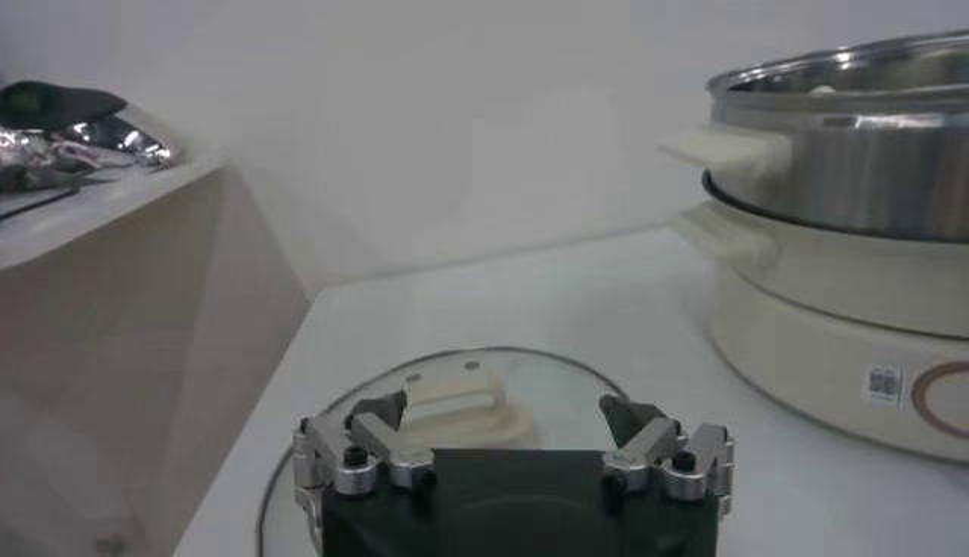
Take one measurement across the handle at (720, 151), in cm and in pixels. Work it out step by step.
Physical span ≈ 8.1 cm
Edges: (664, 143), (791, 161)
Apparent span = sqrt((791 - 664)^2 + (161 - 143)^2) = 128 px
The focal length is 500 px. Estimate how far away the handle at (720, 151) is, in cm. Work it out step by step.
Depth = focal length * physical span / apparent span = 500 * 8.1 / 128 = 31.6 cm
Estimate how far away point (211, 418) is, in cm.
78.2
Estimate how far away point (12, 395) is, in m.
0.743
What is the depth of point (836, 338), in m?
0.301
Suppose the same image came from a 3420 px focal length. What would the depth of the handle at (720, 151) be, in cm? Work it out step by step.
Depth = focal length * physical span / apparent span = 3420 * 8.1 / 128 = 216.4 cm
